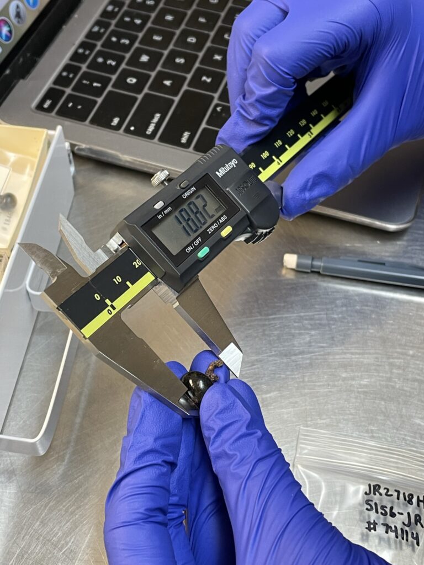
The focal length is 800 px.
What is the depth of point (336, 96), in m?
0.390
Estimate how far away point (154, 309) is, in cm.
40.5
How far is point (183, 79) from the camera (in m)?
0.452
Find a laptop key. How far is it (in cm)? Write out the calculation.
Position in the image: (186, 118)
Opposite edges: (170, 144), (202, 92)
Size in the image = √((202 - 170)² + (144 - 92)²) = 61 px
Physical size ≈ 3.3 cm
Distance from the camera = focal length · physical size / size in the image = 800 · 3.3 / 61 = 43.3 cm
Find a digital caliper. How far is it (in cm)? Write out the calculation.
Position in the image: (179, 250)
Opposite edges: (88, 345), (342, 80)
Size in the image = √((342 - 88)² + (345 - 80)²) = 367 px
Physical size ≈ 15.2 cm
Distance from the camera = focal length · physical size / size in the image = 800 · 15.2 / 367 = 33.1 cm
